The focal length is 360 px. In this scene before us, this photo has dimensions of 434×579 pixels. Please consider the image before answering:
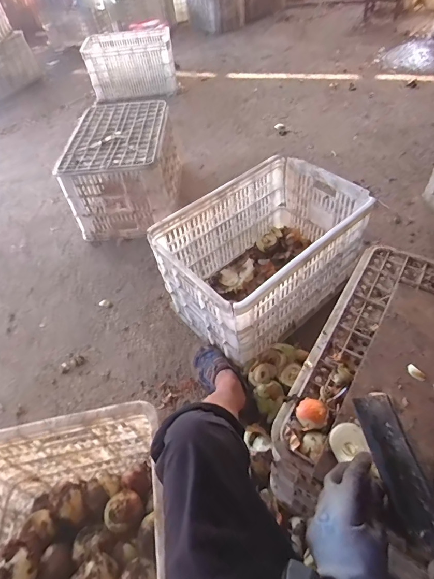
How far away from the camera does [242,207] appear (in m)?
1.04

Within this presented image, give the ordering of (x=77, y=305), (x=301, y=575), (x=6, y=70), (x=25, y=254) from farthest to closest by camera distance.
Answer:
(x=6, y=70)
(x=25, y=254)
(x=77, y=305)
(x=301, y=575)

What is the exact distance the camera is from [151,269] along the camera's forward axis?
114.2 centimetres

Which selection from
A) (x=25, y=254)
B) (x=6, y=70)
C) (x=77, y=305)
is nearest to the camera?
(x=77, y=305)

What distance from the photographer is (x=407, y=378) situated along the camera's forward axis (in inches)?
21.43

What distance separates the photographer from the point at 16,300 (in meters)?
1.07

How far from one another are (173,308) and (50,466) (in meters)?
0.48

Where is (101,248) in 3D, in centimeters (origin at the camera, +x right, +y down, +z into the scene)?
(-37.3, -13.4, 118.6)

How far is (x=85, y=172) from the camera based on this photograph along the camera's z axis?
44.01 inches

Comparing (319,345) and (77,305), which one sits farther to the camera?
(77,305)

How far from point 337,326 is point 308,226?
0.55 metres

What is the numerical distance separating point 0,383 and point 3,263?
1.454 feet

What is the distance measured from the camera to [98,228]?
117.1 cm

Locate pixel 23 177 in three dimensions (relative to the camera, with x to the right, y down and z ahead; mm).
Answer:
(-827, -481, 1555)

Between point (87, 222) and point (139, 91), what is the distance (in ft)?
4.00

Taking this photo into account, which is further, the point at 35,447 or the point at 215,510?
the point at 35,447

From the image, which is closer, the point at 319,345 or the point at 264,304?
the point at 319,345

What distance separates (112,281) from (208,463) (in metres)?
0.80

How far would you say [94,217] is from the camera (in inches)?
45.68

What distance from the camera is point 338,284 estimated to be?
1012 millimetres

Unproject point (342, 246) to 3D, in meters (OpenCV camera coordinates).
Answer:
(0.317, -0.110, 0.895)

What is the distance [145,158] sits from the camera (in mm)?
1111

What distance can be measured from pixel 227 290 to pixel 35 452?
593 mm
